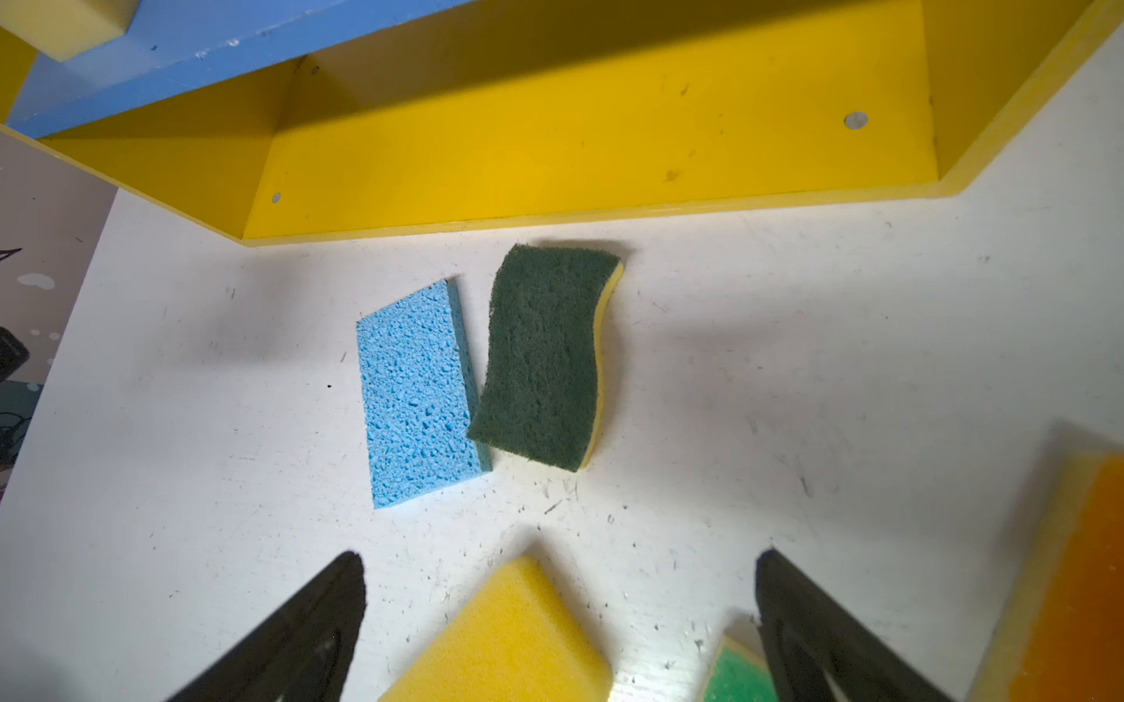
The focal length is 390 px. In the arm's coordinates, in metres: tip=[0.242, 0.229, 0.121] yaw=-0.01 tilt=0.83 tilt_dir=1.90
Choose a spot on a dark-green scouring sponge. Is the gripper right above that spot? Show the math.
Dark-green scouring sponge: pixel (536, 417)
Spot straight below the gripper: (638, 526)
Offset right in the picture ≈ -0.046 m
Offset up in the picture ≈ 0.049 m
Picture right, in the arm's axes = (cos(yaw), sin(yaw)) = (cos(-0.01), sin(-0.01)) = (1.000, -0.010)
Picture up, in the arm's axes = (-sin(yaw), cos(yaw)) = (0.010, 1.000)
Move = offset right × picture right + offset up × picture up = -0.046 × (1.000, -0.010) + 0.049 × (0.010, 1.000) = (-0.046, 0.049) m
Target = tip + move = (0.242, 0.229) + (-0.046, 0.049) = (0.196, 0.278) m
Length of the move = √((-0.046)² + 0.049²) = 0.067 m
Lined up (within 0.02 m)? 0.067 ≥ 0.02, so no
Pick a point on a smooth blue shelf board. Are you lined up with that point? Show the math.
Smooth blue shelf board: pixel (189, 45)
Spot straight below the gripper: (638, 526)
Offset right in the picture ≈ -0.161 m
Offset up in the picture ≈ 0.185 m
Picture right, in the arm's axes = (cos(yaw), sin(yaw)) = (cos(-0.01), sin(-0.01)) = (1.000, -0.010)
Picture up, in the arm's axes = (-sin(yaw), cos(yaw)) = (0.010, 1.000)
Move = offset right × picture right + offset up × picture up = -0.161 × (1.000, -0.010) + 0.185 × (0.010, 1.000) = (-0.159, 0.187) m
Target = tip + move = (0.242, 0.229) + (-0.159, 0.187) = (0.083, 0.416) m
Length of the move = √((-0.159)² + 0.187²) = 0.245 m
Lined up (within 0.02 m)? 0.245 ≥ 0.02, so no
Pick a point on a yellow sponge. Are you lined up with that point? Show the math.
Yellow sponge: pixel (513, 649)
Spot straight below the gripper: (638, 526)
Offset right in the picture ≈ -0.055 m
Offset up in the picture ≈ -0.048 m
Picture right, in the arm's axes = (cos(yaw), sin(yaw)) = (cos(-0.01), sin(-0.01)) = (1.000, -0.010)
Picture up, in the arm's axes = (-sin(yaw), cos(yaw)) = (0.010, 1.000)
Move = offset right × picture right + offset up × picture up = -0.055 × (1.000, -0.010) + (-0.048) × (0.010, 1.000) = (-0.055, -0.047) m
Target = tip + move = (0.242, 0.229) + (-0.055, -0.047) = (0.187, 0.182) m
Length of the move = √((-0.055)² + (-0.047)²) = 0.072 m
Lined up (within 0.02 m)? 0.072 ≥ 0.02, so no
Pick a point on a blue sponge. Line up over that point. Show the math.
Blue sponge: pixel (419, 388)
Spot straight below the gripper: (638, 526)
Offset right in the picture ≈ -0.129 m
Offset up in the picture ≈ 0.070 m
Picture right, in the arm's axes = (cos(yaw), sin(yaw)) = (cos(-0.01), sin(-0.01)) = (1.000, -0.010)
Picture up, in the arm's axes = (-sin(yaw), cos(yaw)) = (0.010, 1.000)
Move = offset right × picture right + offset up × picture up = -0.129 × (1.000, -0.010) + 0.070 × (0.010, 1.000) = (-0.128, 0.071) m
Target = tip + move = (0.242, 0.229) + (-0.128, 0.071) = (0.114, 0.300) m
Length of the move = √((-0.128)² + 0.071²) = 0.146 m
Lined up already (within 0.02 m)? 0.146 ≥ 0.02, so no
